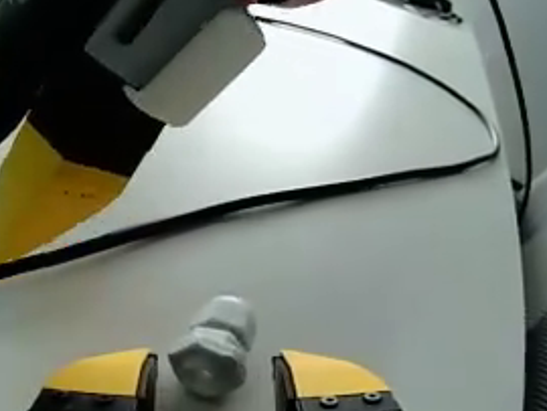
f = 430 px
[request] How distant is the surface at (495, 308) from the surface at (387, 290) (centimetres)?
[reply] Approximately 6.9 centimetres.
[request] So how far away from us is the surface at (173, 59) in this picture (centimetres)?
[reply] 8.5 centimetres from the camera.
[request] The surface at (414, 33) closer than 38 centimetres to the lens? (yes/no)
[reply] no
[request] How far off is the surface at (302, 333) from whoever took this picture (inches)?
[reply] Its depth is about 6.2 inches.
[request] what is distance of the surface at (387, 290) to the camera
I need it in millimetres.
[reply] Maybe 191 millimetres.
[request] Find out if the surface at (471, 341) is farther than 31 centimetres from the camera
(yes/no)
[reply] no
